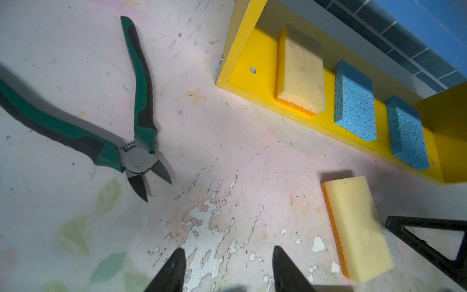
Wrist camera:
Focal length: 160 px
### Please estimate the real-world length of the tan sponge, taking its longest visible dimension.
4.5 inches

